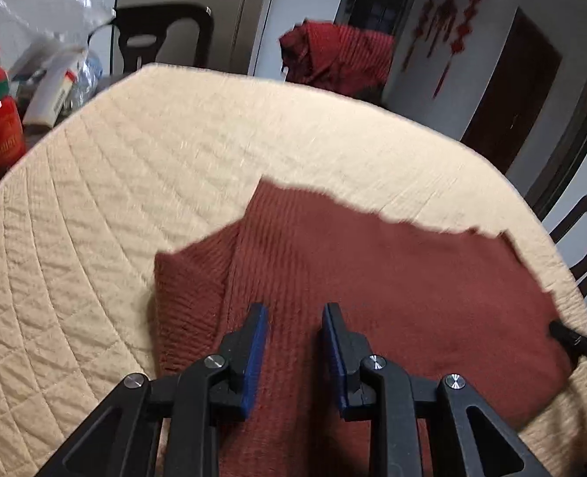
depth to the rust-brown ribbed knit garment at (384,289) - 15.3 cm
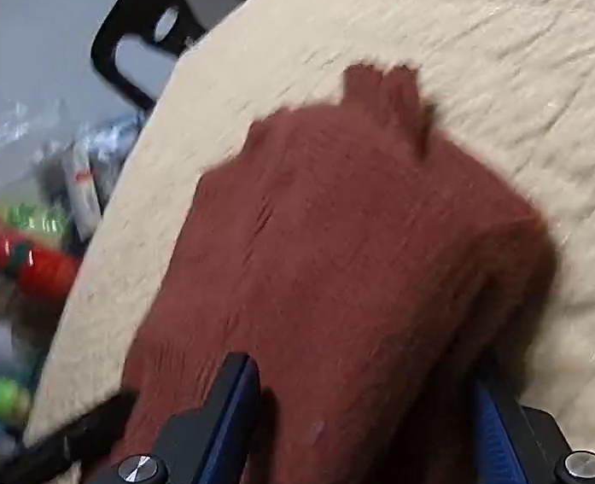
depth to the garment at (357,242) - 12.2 cm
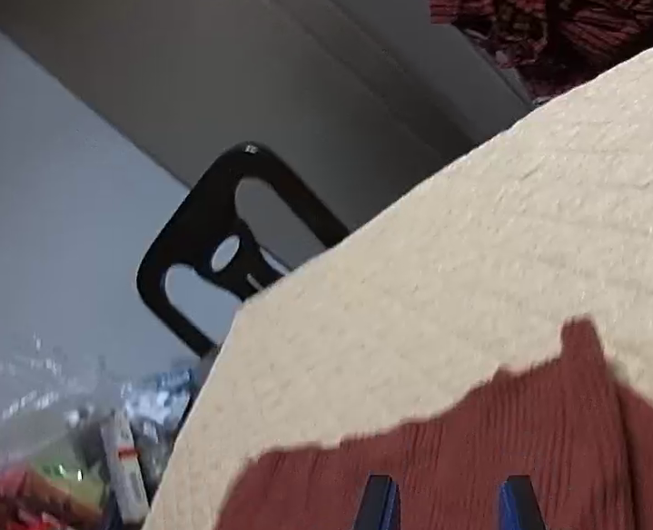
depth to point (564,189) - 32.5 cm
